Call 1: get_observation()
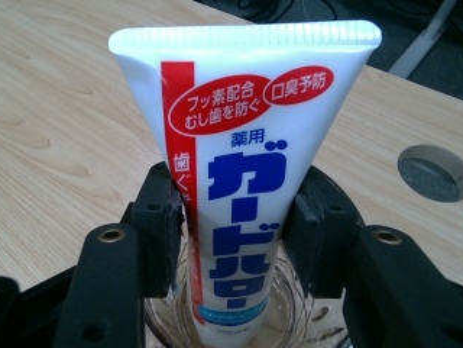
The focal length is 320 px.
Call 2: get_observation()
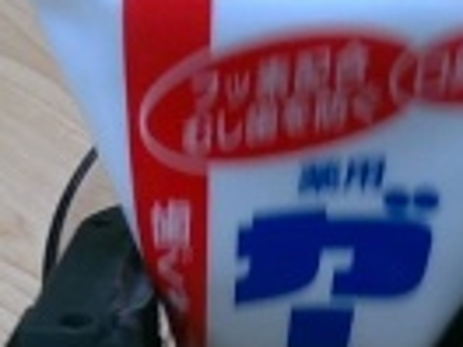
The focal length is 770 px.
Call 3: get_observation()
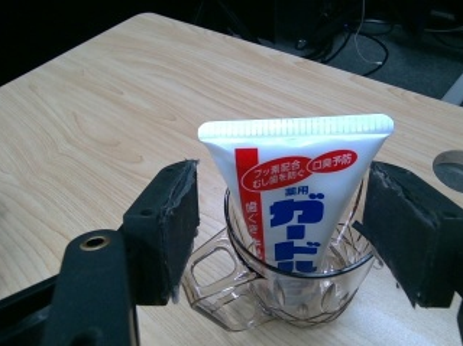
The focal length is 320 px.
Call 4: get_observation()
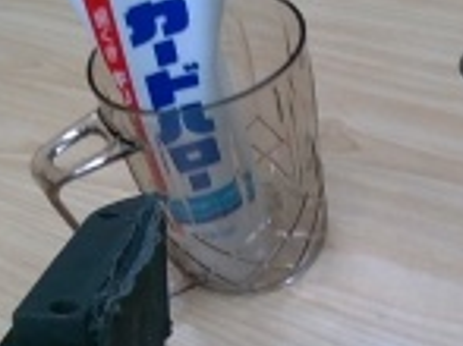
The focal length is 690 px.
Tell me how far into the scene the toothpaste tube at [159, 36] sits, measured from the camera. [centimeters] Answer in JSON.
{"value_cm": 21.1}
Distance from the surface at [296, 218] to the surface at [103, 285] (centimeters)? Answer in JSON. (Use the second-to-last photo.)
{"value_cm": 7.4}
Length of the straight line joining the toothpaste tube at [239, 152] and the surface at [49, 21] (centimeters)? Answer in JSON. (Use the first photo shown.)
{"value_cm": 38.5}
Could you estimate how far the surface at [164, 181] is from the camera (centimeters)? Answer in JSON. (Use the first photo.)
{"value_cm": 8.5}
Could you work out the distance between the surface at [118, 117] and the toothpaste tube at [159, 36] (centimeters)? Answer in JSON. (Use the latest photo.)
{"value_cm": 3.2}
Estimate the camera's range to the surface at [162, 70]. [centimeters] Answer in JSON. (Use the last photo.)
{"value_cm": 21.6}
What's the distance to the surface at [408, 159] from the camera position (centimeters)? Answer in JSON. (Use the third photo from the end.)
{"value_cm": 6.4}
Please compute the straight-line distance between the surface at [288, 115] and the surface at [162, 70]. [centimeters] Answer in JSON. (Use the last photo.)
{"value_cm": 4.4}
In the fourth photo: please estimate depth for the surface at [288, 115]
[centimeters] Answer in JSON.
{"value_cm": 23.0}
